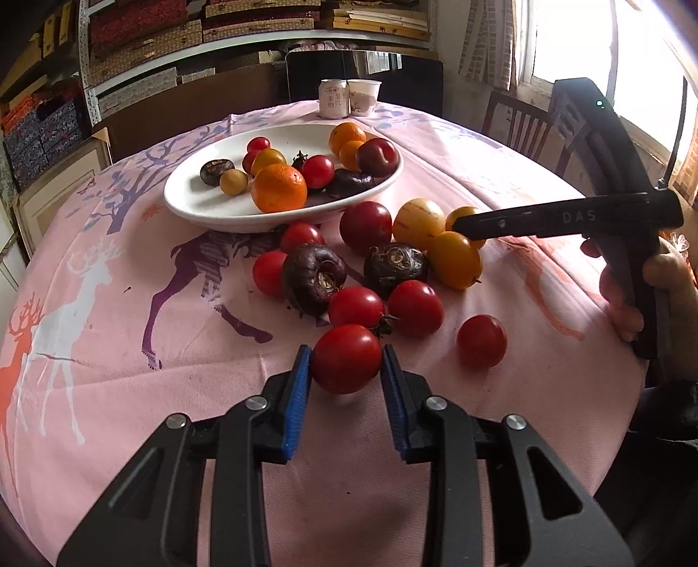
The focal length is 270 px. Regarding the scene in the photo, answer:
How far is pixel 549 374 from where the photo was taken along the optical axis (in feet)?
0.401

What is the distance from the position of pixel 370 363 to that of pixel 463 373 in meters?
0.061

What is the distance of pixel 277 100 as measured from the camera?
1005 mm

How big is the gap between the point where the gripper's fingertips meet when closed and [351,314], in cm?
2.2

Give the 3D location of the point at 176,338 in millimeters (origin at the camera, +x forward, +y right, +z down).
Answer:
(147, -109, 33)

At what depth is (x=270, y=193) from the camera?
18.9 centimetres

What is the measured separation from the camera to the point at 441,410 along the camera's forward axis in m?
0.070

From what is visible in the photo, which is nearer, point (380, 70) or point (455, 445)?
point (455, 445)

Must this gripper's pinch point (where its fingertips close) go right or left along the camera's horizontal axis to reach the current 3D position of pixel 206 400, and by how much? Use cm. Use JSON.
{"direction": "left", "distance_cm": 7.5}

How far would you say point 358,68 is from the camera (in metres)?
2.066

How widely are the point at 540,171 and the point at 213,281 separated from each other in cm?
49.4

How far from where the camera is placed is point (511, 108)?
66.5 cm

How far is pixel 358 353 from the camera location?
4.22 inches

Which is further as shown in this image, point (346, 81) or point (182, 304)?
point (346, 81)

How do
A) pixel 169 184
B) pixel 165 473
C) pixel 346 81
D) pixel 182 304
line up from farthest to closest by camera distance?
pixel 346 81, pixel 169 184, pixel 182 304, pixel 165 473

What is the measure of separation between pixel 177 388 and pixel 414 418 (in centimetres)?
13.0

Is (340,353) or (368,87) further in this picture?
(368,87)

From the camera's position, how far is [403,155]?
0.339 meters

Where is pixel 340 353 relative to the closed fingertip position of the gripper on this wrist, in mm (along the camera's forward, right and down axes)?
(-23, -1, -8)

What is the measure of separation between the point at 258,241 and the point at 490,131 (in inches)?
39.34

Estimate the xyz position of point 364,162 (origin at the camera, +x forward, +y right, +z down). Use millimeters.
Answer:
(232, 19, -116)

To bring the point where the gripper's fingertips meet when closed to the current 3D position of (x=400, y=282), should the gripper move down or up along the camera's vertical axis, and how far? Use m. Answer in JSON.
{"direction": "up", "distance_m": 0.037}

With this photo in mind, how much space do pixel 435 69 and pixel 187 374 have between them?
178.0cm

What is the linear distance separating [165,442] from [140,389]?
10.4 centimetres

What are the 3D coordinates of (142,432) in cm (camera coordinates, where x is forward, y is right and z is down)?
(10.2, -11.4, 8.1)

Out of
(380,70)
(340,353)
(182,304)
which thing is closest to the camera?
(340,353)

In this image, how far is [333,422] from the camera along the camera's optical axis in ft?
0.386
